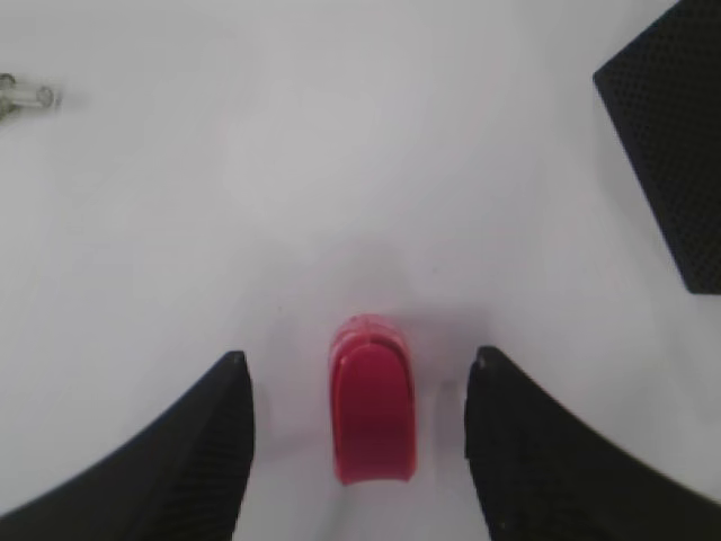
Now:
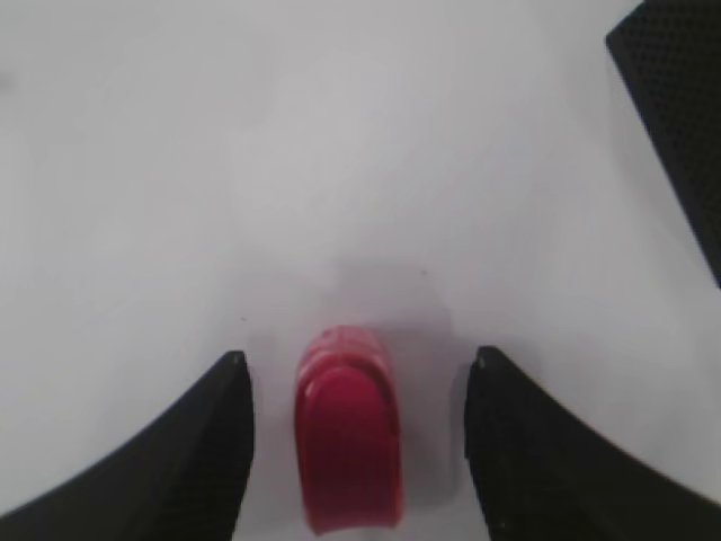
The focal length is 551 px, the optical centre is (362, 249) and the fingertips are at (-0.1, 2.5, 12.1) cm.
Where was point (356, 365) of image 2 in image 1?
[381, 343]
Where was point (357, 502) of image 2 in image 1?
[379, 457]
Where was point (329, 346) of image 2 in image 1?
[357, 328]
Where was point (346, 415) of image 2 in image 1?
[372, 383]
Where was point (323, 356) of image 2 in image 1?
[353, 336]
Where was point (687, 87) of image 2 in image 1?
[658, 120]
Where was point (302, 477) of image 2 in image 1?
[335, 435]
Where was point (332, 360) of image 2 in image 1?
[361, 339]
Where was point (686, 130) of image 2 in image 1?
[658, 156]
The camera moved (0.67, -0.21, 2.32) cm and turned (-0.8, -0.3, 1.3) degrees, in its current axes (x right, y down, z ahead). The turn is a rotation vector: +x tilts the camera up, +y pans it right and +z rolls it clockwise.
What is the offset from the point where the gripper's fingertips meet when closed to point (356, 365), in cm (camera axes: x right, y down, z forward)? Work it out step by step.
Match in image 1: (381, 343)
Lens distortion: small
Corrected for the turn = (381, 343) rotated by (0.8, 0.3, -1.3) degrees = (386, 335)
Parallax in x = 386 - 356 = 30 px
Pixels from centre = 386 - 362 = 24 px
Depth = (focal length * move right - pixels from centre * move ahead) / parallax = (551 * 0.67 - 24 * 2.32) / 30 = (369.17 - 55.68) / 30 = 313.49 / 30 = 10.4 cm
Right of the camera = (x - centre x) * depth / focal length = (356 - 362) * 10.4 / 551 = -0.1 cm
Down from the camera = (y - centre y) * depth / focal length = (365 - 249) * 10.4 / 551 = 2.2 cm
Offset = (right, down, depth) - fingertips = (-0.1, 2.2, 10.4) - (-0.1, 2.5, 12.1) = (0.0, -0.3, -1.7) cm
Would the fingertips close on that exact spot? maybe
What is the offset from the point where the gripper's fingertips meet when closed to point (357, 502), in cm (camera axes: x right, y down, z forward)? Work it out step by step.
Match in image 1: (379, 457)
Lens distortion: small
Corrected for the turn = (379, 457) rotated by (0.8, 0.3, -1.3) degrees = (386, 448)
Parallax in y = 448 - 502 = -54 px
Pixels from centre = 448 - 249 = 199 px
Depth = (focal length * move down - pixels from centre * move ahead) / parallax = (551 * (-0.21) - 199 * 2.32) / (-54) = (-115.71 - 461.68) / (-54) = -577.39 / (-54) = 10.7 cm
Right of the camera = (x - centre x) * depth / focal length = (357 - 362) * 10.7 / 551 = -0.1 cm
Down from the camera = (y - centre y) * depth / focal length = (502 - 249) * 10.7 / 551 = 4.9 cm
Offset = (right, down, depth) - fingertips = (-0.1, 4.9, 10.7) - (-0.1, 2.5, 12.1) = (0.0, 2.4, -1.4) cm
Would the fingertips close on that exact spot? maybe
